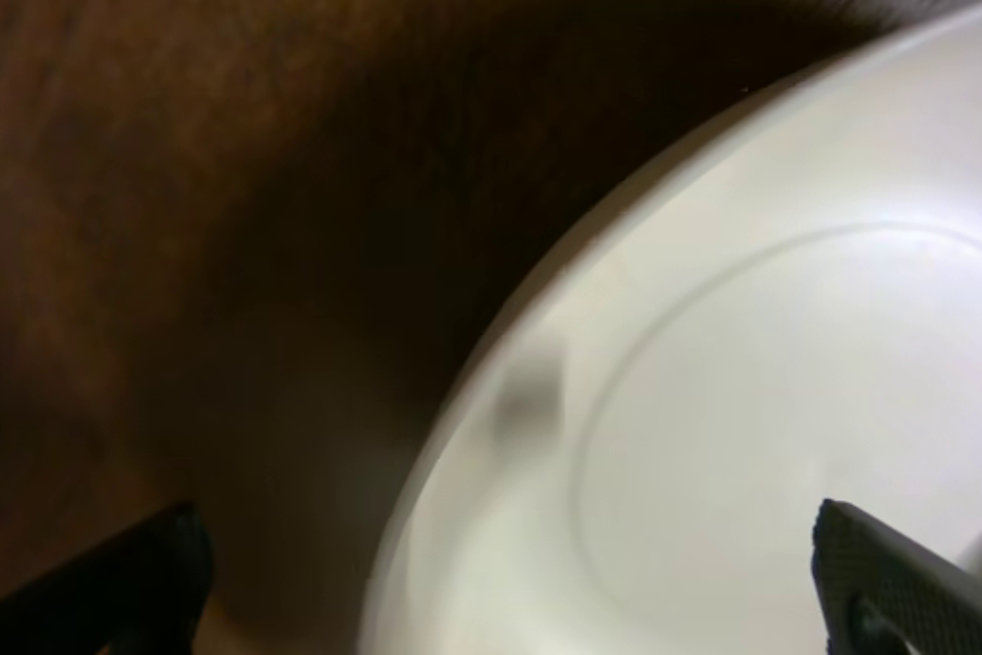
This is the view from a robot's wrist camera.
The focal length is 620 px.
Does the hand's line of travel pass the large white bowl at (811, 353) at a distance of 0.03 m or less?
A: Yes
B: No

B

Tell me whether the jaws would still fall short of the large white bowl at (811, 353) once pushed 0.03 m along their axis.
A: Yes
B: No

A

